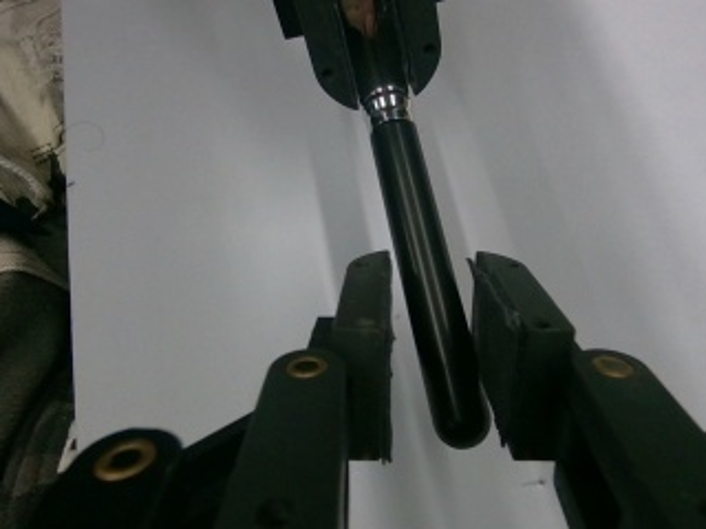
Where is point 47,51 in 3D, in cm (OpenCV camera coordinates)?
(-14.8, -10.4, 24.4)

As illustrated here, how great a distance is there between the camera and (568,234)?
0.141 m

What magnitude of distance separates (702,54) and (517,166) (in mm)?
80

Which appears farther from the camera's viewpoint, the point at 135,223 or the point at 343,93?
the point at 135,223

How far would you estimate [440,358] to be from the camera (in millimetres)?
86

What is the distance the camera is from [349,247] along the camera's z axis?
0.147m

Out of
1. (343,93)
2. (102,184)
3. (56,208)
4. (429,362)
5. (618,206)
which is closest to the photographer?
(429,362)

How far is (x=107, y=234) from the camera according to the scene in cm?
15.7

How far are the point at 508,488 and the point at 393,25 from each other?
11.9 cm

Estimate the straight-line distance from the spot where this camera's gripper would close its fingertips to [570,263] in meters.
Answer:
0.054

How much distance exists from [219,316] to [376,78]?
81 mm

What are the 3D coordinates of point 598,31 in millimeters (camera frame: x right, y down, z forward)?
(87, -83, 163)

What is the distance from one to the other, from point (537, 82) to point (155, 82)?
13.3cm

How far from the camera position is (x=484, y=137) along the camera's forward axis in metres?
0.154

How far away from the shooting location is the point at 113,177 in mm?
164

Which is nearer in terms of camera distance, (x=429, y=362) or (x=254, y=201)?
(x=429, y=362)

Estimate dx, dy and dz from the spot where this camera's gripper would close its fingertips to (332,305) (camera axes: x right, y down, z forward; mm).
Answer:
(-24, 6, 31)

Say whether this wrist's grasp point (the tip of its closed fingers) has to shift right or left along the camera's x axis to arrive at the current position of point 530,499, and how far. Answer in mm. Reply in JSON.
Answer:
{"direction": "right", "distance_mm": 28}

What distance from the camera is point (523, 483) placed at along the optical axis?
0.121m

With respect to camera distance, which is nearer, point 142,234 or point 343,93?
point 343,93

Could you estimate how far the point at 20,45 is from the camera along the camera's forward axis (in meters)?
0.249

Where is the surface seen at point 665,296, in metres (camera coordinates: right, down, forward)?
(0.091, 0.009, 0.132)

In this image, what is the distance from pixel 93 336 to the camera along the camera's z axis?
0.147m

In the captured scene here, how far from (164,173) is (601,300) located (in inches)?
5.61

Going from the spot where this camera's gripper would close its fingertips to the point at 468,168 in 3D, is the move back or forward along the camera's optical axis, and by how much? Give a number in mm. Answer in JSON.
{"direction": "forward", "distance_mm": 40}

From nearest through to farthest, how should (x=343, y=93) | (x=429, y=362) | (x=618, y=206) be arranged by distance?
(x=429, y=362) < (x=343, y=93) < (x=618, y=206)

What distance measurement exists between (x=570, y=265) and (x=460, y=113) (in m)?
0.062
